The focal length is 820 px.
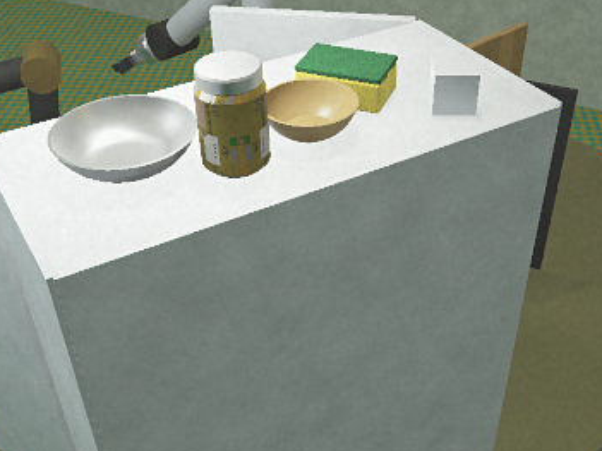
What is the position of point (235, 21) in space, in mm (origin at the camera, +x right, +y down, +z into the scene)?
(-80, -250, 1030)

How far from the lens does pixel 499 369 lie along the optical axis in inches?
40.34

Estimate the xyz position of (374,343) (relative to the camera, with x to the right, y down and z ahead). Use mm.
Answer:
(78, 126, 864)

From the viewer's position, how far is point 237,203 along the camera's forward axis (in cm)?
69.5

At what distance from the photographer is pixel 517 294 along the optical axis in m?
0.952

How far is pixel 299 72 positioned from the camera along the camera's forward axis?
2.681 ft

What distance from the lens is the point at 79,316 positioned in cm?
65.0

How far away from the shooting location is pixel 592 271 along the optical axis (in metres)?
1.610

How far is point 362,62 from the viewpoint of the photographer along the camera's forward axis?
816 mm

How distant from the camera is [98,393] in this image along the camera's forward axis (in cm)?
70.2

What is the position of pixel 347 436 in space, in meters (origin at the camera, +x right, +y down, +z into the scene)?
(0.053, 0.243, 0.931)

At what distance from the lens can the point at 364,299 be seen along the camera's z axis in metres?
0.817
